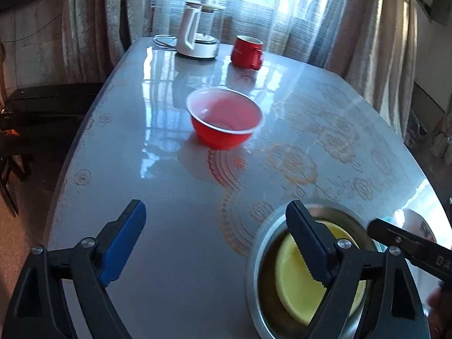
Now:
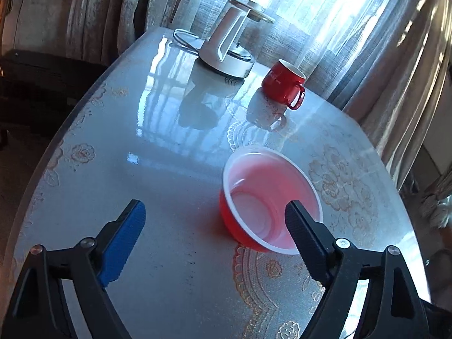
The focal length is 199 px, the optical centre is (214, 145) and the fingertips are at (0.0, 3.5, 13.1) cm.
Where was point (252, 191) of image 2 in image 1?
[221, 119]
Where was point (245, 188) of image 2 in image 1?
[214, 119]
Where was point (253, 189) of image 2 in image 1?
[221, 119]
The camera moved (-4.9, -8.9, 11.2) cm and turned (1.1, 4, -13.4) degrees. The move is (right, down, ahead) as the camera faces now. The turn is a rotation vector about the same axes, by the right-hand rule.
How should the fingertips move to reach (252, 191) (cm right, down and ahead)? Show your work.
Match in image 1: (221, 119)
Lens distortion: small
Without the rotation = (221, 119) rotated by (-1.1, -4, 13.4) degrees = (213, 124)
Disparity in y = 124 − 191 = -67 px
Pixels from centre = 124 − 145 = -21 px
Depth = (focal length × move down − pixels from centre × move ahead) ÷ disparity = (199 × (-8.9) − (-21) × 11.2) ÷ (-67) = (-1771.1 − (-235.2)) ÷ (-67) = -1535.9 ÷ (-67) = 22.9 cm
Right of the camera ≈ 4.5 cm
Down from the camera ≈ 5.5 cm
Offset = (right, down, depth) − fingertips = (4.5, 5.5, 22.9) − (0.0, 3.5, 13.1) = (4.5, 2.0, 9.8) cm
Between the fingers? no
